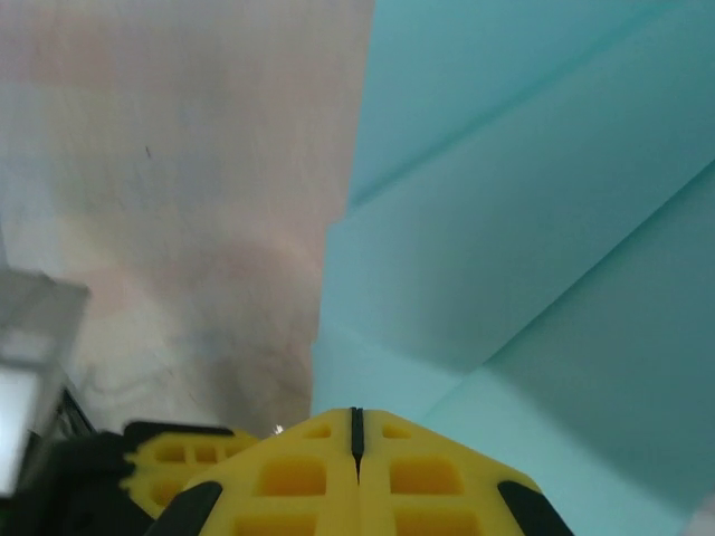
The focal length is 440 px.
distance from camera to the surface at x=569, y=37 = 8.0 cm.
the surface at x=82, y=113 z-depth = 25.9 cm.
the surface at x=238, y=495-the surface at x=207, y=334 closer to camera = The surface at x=238, y=495.
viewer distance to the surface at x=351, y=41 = 11.4 cm.
